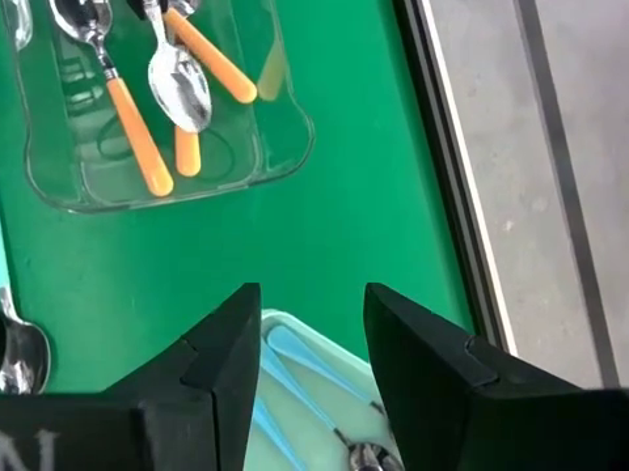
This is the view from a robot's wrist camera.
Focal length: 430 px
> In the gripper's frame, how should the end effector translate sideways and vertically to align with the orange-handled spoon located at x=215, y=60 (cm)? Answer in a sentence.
In the gripper frame, pointing the fingers straight at the orange-handled spoon located at x=215, y=60 calls for a shift of 6.4 cm left and 6.5 cm up.
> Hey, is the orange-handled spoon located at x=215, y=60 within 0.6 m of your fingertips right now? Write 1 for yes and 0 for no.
1
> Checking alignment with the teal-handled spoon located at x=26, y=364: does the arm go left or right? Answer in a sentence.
Compared with the jaws, the teal-handled spoon located at x=26, y=364 is off to the left.
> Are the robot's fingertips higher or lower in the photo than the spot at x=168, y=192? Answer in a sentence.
The robot's fingertips are lower in the photo.
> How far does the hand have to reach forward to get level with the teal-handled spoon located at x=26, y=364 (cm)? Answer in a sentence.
To be level with the teal-handled spoon located at x=26, y=364, the gripper must still advance 15.3 cm.
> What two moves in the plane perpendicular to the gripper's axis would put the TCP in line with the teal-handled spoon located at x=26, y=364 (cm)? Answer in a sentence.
The in-plane displacement from the gripper axis to the teal-handled spoon located at x=26, y=364 amounts to 19.2 cm left and 13.8 cm down.
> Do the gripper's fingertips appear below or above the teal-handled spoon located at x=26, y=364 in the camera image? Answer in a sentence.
In the camera image, the gripper's fingertips are above the teal-handled spoon located at x=26, y=364.
